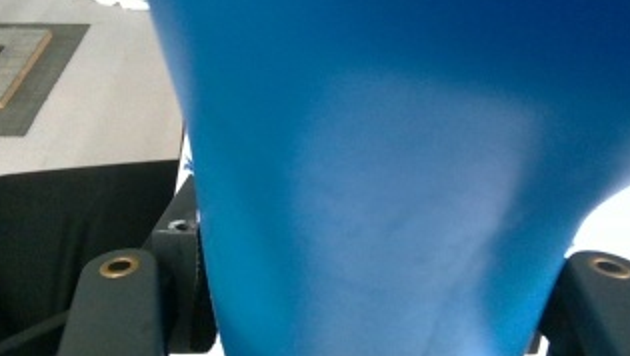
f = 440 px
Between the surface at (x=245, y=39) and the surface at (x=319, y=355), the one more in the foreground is the surface at (x=245, y=39).
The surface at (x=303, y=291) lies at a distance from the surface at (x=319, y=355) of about 0.6 inches.
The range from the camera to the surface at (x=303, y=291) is 2.5 inches.
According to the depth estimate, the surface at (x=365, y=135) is 1.8 inches from the camera.
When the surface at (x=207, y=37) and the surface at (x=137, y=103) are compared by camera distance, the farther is the surface at (x=137, y=103).
